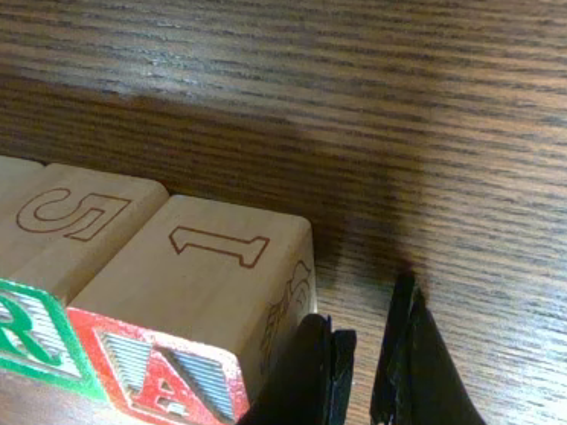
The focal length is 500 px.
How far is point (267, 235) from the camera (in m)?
0.088
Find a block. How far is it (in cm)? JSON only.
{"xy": [188, 313], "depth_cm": 7.5}
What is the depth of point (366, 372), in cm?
11.4
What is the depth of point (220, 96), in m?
0.084
